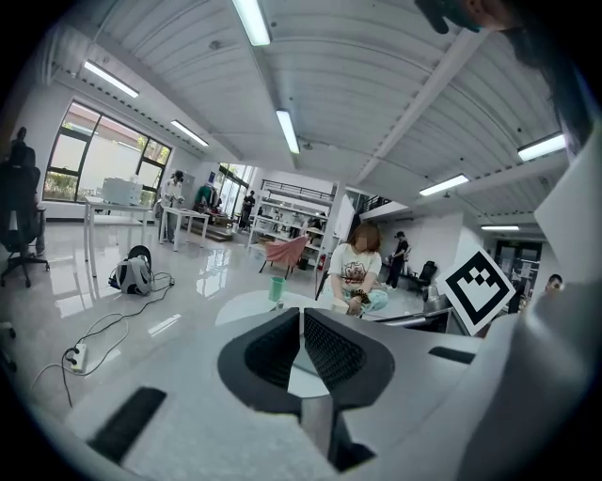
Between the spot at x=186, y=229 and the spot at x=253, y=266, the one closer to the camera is the spot at x=253, y=266.
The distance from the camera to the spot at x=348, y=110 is 163 centimetres.
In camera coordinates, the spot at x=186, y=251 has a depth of 233 centimetres.
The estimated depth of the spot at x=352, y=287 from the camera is 109 centimetres.
